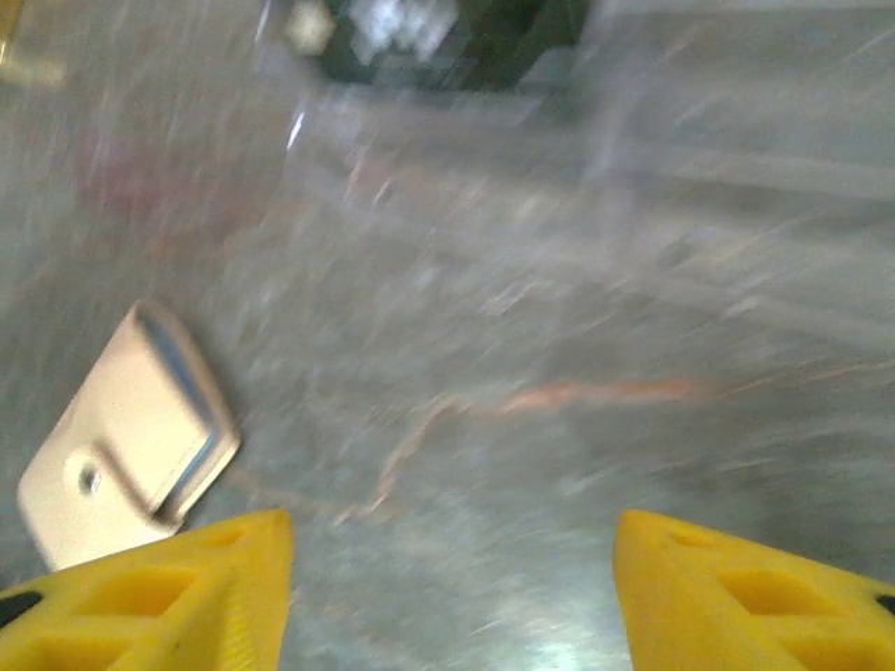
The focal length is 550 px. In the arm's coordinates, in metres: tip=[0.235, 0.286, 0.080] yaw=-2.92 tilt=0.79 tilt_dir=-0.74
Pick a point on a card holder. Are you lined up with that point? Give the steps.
Card holder: at (126, 453)
Where the gripper would land if it went straight down: (572, 494)
Offset right in the picture: about -0.167 m
Offset up in the picture: about 0.008 m
Picture right, in the arm's axes = (cos(yaw), sin(yaw)) = (cos(-2.92), sin(-2.92)) = (-0.976, -0.220)
Picture up, in the arm's axes = (-sin(yaw), cos(yaw)) = (0.220, -0.976)
Move = offset right * picture right + offset up * picture up = -0.167 * (-0.976, -0.220) + 0.008 * (0.220, -0.976) = (0.165, 0.029) m
Goal = tip + move = (0.235, 0.286) + (0.165, 0.029) = (0.400, 0.315) m
Length of the move = sqrt(0.165^2 + 0.029^2) = 0.168 m
Lined up (within 0.02 m)? 0.168 >= 0.02, so no
